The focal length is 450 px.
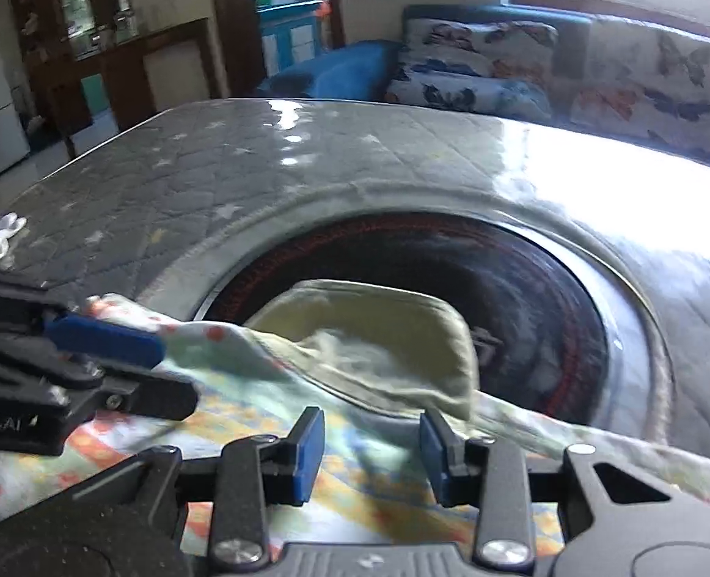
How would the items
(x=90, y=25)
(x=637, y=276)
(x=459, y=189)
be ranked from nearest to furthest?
(x=637, y=276), (x=459, y=189), (x=90, y=25)

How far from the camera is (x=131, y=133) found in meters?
0.635

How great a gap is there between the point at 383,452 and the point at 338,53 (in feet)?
5.661

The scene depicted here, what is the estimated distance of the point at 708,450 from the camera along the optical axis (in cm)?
14.6

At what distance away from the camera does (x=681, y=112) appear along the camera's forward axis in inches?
46.97

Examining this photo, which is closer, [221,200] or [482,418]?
[482,418]

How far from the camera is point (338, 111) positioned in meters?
0.541

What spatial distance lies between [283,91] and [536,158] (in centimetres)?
119.8

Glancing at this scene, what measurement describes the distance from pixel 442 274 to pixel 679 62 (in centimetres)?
160.7

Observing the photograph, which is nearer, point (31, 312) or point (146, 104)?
point (31, 312)

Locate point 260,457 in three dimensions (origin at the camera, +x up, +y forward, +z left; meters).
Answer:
(-0.036, 0.090, 0.020)

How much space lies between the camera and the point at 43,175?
295.3 cm

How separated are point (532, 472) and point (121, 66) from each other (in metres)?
3.211

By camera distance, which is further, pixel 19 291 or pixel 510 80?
pixel 510 80

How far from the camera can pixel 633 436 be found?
16.4 centimetres

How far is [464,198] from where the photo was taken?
33.3 cm

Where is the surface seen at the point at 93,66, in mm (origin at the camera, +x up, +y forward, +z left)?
(1374, 2198, 1608)

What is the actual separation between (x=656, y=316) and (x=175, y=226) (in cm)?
35.2

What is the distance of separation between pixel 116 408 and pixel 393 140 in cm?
37.7

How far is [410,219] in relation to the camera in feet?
1.052

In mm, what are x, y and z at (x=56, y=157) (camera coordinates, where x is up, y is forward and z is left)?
(1179, 3248, 2632)

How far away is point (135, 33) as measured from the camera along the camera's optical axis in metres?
2.401

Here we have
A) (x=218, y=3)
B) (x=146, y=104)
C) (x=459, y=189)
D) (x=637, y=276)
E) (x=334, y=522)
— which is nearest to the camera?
(x=334, y=522)
